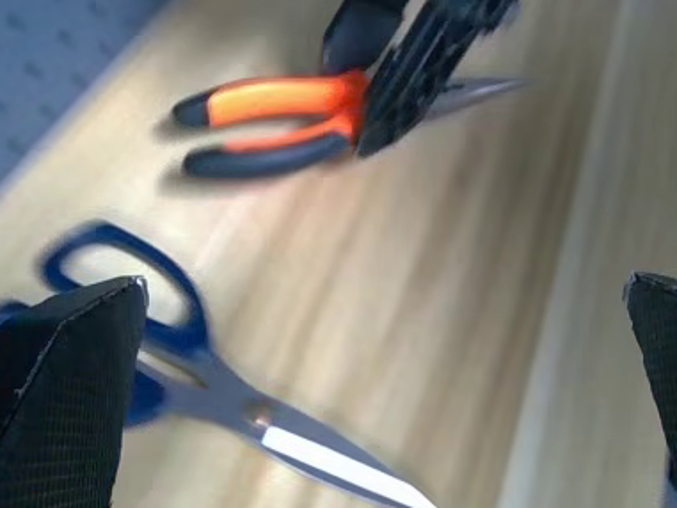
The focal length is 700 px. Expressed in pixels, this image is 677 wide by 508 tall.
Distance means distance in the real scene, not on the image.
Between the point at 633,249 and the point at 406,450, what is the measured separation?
0.13 metres

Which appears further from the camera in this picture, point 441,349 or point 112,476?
point 441,349

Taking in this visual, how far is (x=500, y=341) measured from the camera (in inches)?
10.29

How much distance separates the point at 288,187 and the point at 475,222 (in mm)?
81

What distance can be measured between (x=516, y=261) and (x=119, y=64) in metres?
0.21

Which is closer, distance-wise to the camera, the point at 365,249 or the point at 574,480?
the point at 574,480

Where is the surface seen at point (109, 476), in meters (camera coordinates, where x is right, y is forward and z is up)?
(-0.029, 0.087, -0.028)

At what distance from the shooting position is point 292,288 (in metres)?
0.27

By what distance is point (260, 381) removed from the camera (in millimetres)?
251

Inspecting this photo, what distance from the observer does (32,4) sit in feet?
0.94

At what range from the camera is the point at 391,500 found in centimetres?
22.7

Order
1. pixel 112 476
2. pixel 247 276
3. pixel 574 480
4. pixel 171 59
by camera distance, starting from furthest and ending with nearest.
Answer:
1. pixel 171 59
2. pixel 247 276
3. pixel 574 480
4. pixel 112 476

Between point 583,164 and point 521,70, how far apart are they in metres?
0.07

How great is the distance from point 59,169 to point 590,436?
0.24 meters

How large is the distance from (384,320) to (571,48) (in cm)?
19.3

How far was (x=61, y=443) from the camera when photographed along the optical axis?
0.240 ft

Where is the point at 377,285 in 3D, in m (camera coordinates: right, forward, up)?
(0.015, 0.276, -0.012)

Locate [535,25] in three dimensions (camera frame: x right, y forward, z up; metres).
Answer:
(0.106, 0.373, 0.123)

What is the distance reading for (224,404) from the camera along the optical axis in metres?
0.24

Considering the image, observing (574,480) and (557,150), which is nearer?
(574,480)

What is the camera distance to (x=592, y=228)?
291 millimetres

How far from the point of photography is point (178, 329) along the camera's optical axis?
0.26 metres

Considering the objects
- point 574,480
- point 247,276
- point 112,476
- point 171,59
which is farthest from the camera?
point 171,59
